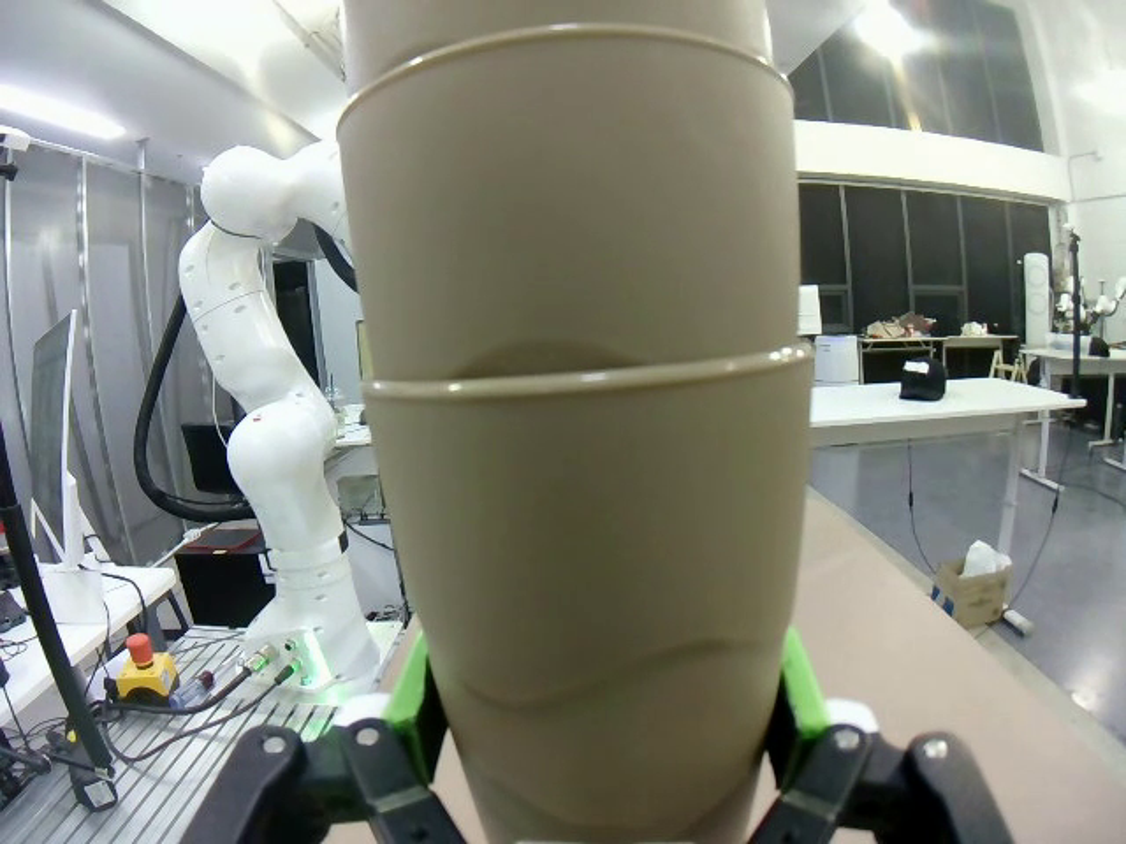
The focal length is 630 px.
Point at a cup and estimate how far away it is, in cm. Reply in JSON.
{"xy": [600, 523], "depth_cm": 8.5}
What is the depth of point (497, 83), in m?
0.070
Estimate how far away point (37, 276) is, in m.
2.407
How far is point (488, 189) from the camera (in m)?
0.075
